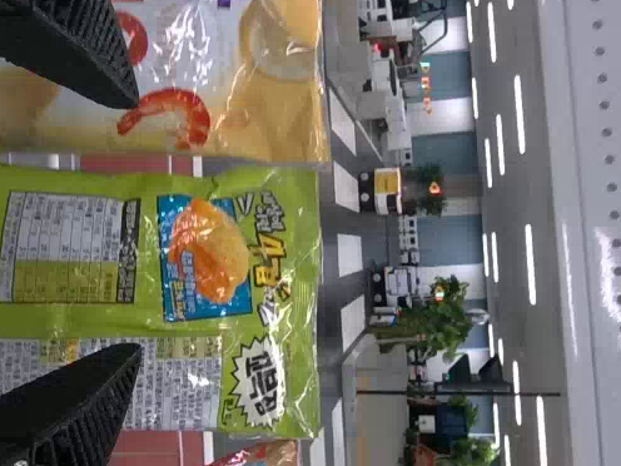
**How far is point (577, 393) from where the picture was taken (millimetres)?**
270

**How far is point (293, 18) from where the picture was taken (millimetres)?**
286

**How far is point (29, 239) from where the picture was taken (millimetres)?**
254

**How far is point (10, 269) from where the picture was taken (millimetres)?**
252

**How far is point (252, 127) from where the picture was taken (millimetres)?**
299

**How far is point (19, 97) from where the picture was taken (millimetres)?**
262

